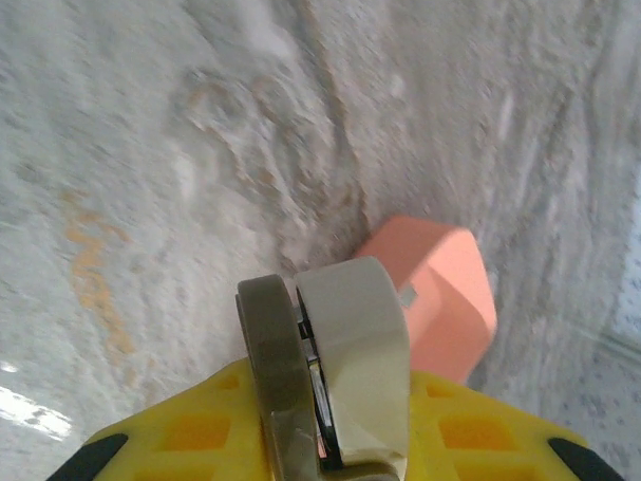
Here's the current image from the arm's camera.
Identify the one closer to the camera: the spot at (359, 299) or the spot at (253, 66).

the spot at (359, 299)

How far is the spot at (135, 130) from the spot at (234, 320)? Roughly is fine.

97 mm

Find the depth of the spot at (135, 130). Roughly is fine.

142 mm

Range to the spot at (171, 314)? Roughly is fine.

176 mm

